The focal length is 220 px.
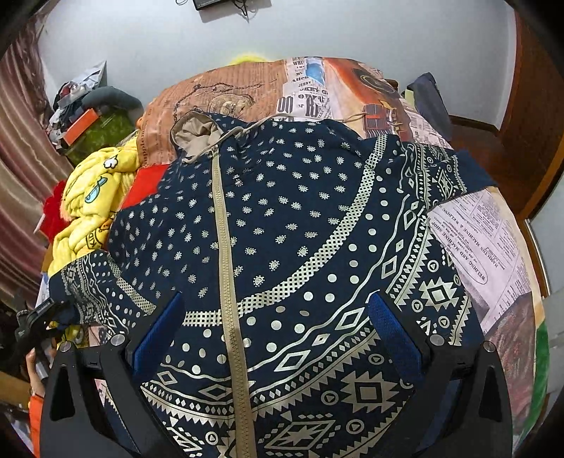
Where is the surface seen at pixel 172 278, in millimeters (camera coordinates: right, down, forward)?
(-118, 52, 227)

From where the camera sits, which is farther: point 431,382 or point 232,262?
point 232,262

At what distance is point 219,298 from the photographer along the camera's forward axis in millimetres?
185

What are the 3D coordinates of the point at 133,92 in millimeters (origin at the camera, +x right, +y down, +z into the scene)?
(-1058, -1042, 1110)

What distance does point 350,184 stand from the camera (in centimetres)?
23.9

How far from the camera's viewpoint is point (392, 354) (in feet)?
0.25

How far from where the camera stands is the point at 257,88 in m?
0.50

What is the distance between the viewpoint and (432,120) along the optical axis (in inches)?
36.76

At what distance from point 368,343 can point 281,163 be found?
0.735 feet

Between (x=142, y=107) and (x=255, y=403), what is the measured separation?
1848 mm

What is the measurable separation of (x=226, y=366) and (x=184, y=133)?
526mm

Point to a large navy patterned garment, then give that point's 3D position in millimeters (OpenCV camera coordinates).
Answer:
(282, 225), at (7, -7, 228)

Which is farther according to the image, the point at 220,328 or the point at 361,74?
the point at 361,74

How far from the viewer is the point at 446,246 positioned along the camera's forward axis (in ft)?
0.59

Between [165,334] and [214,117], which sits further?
[214,117]

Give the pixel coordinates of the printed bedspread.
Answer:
(493, 246)

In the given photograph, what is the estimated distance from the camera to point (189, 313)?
18.0 cm

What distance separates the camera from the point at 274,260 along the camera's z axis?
8.08 inches

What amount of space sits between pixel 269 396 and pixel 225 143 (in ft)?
1.00
